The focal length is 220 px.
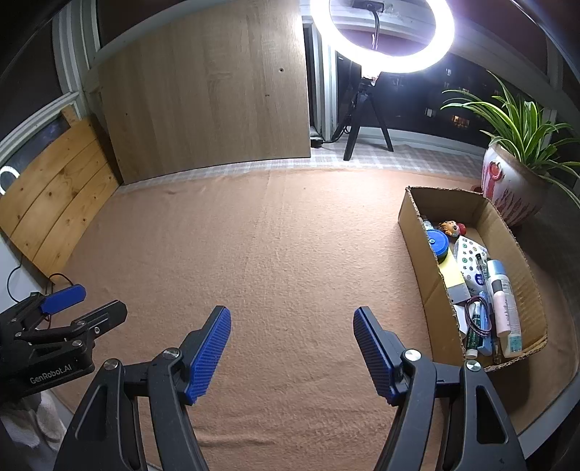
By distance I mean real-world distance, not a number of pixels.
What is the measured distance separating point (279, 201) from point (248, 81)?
27.7 cm

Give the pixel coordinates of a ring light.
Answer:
[382,36]

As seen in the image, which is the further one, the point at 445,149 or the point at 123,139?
the point at 445,149

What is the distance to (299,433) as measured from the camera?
16.3 cm

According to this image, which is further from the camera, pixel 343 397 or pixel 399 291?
pixel 399 291

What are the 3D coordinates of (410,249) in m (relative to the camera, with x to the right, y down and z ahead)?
(0.162, -0.003, 0.274)

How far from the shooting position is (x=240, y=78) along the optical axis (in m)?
0.35

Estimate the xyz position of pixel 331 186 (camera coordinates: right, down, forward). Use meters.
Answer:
(0.072, -0.120, 0.392)

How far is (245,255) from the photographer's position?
30.7 centimetres

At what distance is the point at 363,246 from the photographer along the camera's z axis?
300 mm

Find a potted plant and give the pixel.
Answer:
(515, 174)

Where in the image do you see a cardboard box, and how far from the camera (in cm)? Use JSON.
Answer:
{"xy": [428, 290], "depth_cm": 22.0}

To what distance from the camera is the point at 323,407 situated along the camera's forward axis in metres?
0.18

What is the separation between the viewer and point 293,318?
24.5 cm

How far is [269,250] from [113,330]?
27.3 centimetres

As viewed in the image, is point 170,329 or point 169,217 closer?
point 170,329

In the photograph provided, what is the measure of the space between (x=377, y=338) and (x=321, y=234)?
244mm

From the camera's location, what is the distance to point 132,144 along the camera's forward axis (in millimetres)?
441

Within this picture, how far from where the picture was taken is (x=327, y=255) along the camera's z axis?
11.62 inches

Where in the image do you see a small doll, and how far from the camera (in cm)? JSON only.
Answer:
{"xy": [451, 228], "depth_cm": 27.4}

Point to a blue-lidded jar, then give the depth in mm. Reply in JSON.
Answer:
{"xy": [438, 242], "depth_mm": 249}

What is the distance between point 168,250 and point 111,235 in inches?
8.02

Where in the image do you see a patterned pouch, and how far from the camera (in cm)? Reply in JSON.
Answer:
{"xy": [471, 254], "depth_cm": 23.1}
